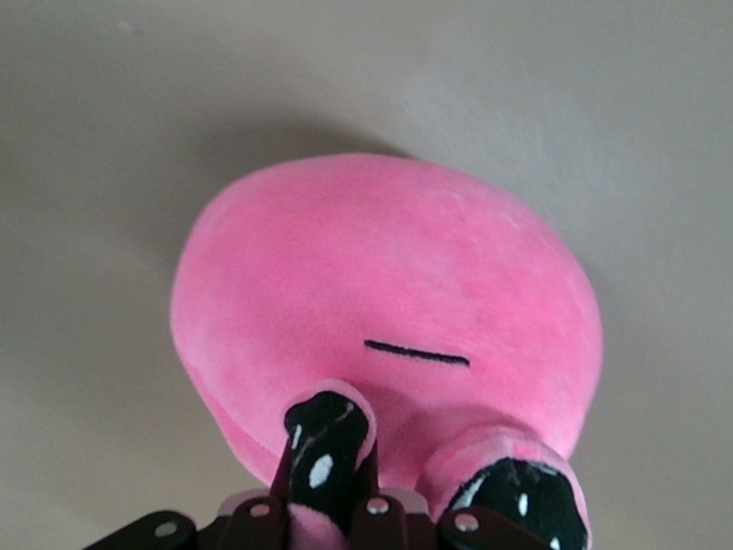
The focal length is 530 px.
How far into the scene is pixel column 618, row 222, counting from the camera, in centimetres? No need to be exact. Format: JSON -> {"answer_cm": 33}
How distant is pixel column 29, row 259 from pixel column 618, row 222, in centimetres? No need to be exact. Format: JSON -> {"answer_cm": 38}
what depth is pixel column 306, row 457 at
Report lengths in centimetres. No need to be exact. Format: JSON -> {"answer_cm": 13}
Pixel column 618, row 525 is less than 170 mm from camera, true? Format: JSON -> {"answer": false}
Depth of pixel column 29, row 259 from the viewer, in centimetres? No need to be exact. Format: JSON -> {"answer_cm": 35}
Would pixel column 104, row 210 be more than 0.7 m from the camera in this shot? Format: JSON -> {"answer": false}
